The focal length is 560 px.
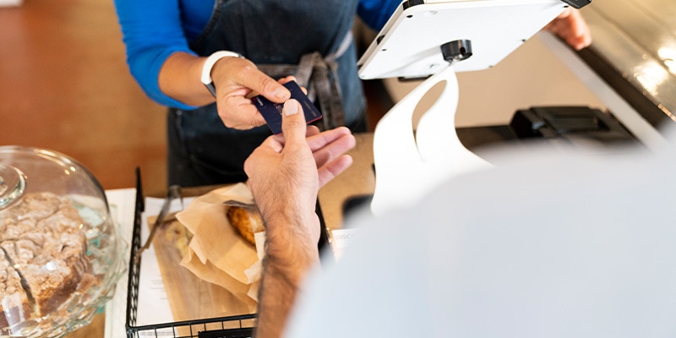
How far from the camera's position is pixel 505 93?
1538mm

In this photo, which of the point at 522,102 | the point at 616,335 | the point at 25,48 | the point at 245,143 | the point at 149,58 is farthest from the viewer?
the point at 25,48

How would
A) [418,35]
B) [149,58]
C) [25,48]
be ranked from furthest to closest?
[25,48] → [149,58] → [418,35]

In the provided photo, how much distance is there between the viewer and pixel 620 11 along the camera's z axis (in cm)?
89

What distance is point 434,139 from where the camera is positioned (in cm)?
78

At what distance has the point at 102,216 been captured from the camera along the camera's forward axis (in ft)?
2.61

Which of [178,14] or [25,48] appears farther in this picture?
[25,48]

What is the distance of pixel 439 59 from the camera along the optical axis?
78cm

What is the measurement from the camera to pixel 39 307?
670 millimetres

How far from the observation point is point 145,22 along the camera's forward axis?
96 centimetres

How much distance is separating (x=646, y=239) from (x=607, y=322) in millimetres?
54

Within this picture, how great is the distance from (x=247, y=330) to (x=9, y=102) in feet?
7.19

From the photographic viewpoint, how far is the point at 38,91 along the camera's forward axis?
2461 mm

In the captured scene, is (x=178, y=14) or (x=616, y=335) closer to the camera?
(x=616, y=335)

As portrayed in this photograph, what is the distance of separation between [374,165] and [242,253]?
0.23 metres

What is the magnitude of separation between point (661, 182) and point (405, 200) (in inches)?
15.8

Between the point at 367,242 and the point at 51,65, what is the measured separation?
8.90 ft

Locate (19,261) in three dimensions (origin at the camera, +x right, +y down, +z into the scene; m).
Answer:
(-0.37, 0.11, 0.66)

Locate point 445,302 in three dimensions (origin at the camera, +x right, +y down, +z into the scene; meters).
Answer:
(0.06, 0.08, 0.33)

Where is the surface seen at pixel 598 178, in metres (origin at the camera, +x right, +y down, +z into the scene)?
(0.15, 0.01, 0.31)

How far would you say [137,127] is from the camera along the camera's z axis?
240 cm

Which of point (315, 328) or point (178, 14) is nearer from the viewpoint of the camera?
point (315, 328)

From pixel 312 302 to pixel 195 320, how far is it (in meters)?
0.38
